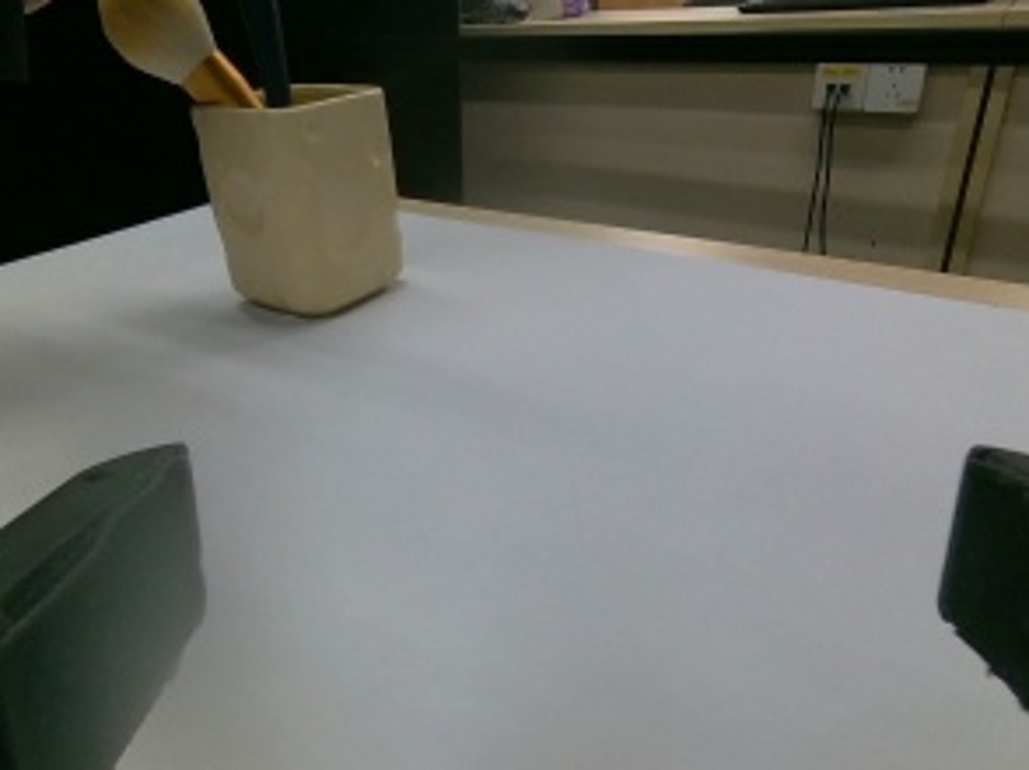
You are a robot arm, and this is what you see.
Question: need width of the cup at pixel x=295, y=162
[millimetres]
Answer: roughly 97 mm

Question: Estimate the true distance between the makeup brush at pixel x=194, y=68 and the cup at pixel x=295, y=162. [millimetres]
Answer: roughly 71 mm

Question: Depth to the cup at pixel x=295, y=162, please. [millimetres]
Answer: roughly 368 mm

